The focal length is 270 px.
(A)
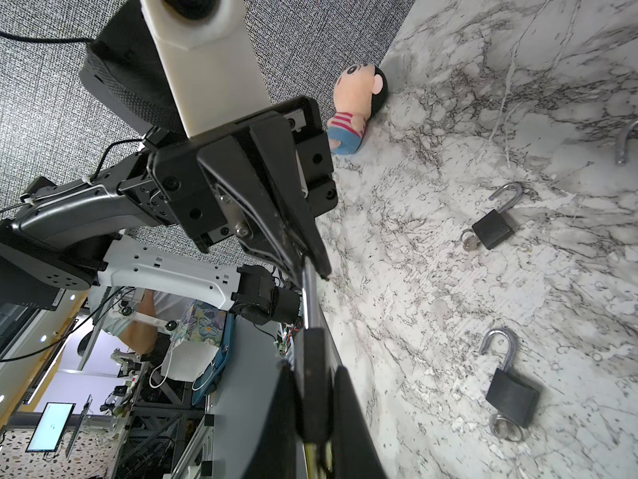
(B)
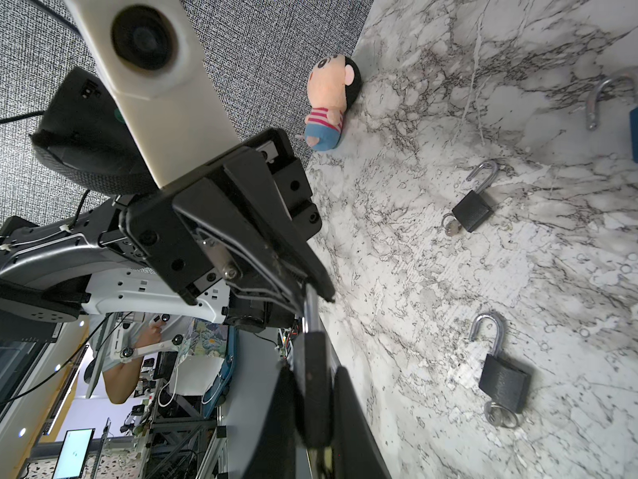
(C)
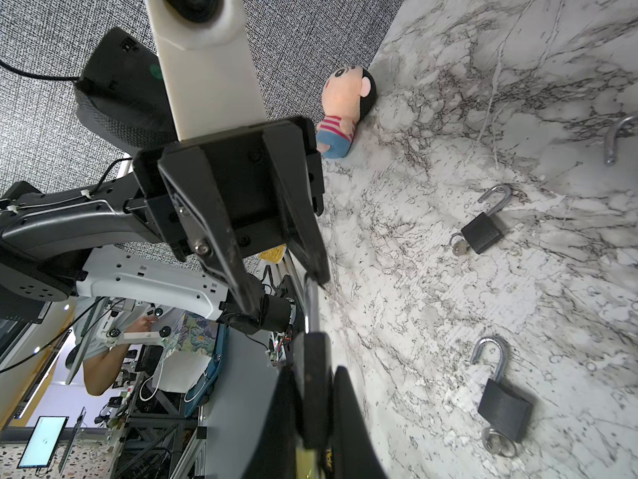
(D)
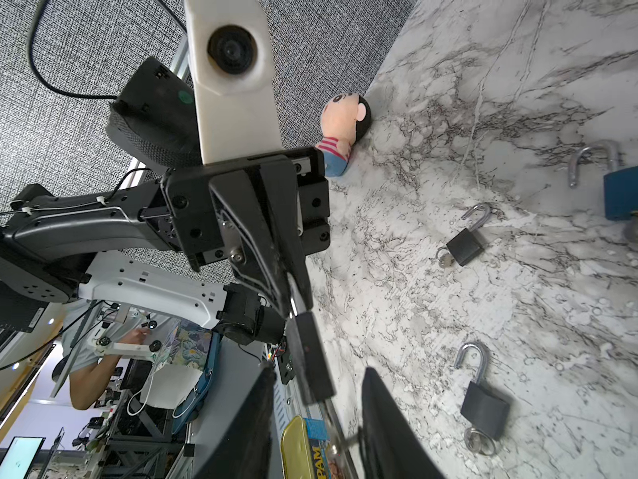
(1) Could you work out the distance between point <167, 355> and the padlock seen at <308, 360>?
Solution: roughly 35.1 inches
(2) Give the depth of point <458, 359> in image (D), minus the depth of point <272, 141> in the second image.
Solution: 3.9 inches
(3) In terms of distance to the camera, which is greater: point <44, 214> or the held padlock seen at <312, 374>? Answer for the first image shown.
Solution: point <44, 214>
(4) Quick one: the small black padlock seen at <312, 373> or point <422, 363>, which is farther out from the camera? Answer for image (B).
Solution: point <422, 363>
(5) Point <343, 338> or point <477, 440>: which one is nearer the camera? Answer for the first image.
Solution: point <477, 440>
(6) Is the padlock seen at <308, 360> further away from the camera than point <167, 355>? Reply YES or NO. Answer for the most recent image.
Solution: NO
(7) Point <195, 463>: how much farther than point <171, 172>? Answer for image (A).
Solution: roughly 24.6 inches
